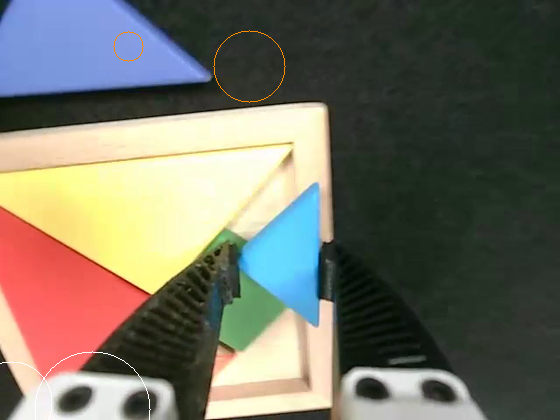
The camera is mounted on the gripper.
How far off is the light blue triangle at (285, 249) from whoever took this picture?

13.0 cm

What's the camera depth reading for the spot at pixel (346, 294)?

10.4 cm

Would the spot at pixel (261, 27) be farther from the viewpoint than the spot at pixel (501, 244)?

No

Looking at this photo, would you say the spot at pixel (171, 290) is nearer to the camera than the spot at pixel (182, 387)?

No

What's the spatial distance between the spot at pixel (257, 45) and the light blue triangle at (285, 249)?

6.4 cm

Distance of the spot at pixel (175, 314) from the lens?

9.8 cm

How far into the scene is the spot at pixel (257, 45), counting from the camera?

11.9 cm

